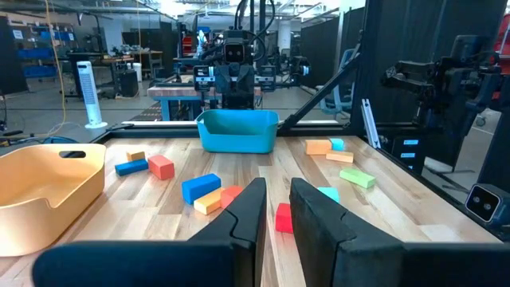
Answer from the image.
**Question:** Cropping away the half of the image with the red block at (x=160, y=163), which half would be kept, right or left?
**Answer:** right

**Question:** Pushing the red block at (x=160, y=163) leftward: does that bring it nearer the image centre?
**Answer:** no

